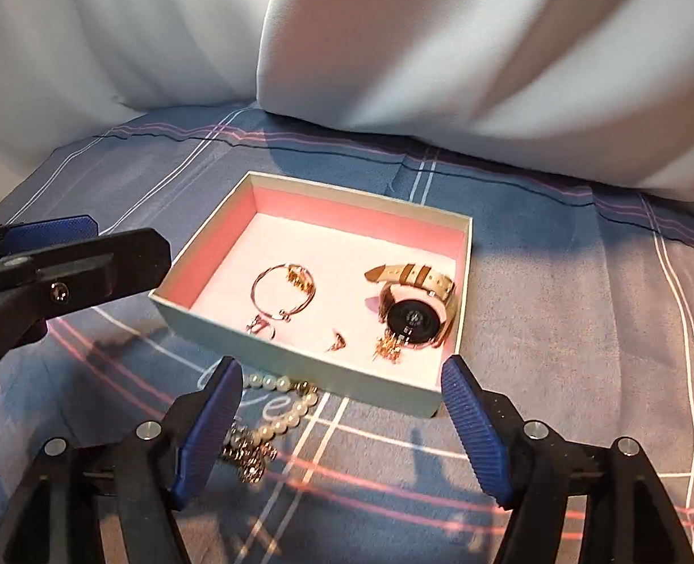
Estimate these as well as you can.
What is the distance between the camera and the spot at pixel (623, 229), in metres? I'd say 0.304 metres.
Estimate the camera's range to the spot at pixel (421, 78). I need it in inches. It's roughly 10.1 inches from the lens.
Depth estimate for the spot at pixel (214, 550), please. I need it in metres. The spot at pixel (214, 550) sits about 0.150 metres away.
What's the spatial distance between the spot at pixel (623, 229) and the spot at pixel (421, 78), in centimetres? Roughly 28.3 centimetres.
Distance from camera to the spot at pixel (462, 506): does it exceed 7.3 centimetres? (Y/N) Y
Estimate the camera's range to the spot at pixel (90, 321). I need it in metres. Roughly 0.252 metres from the viewpoint.
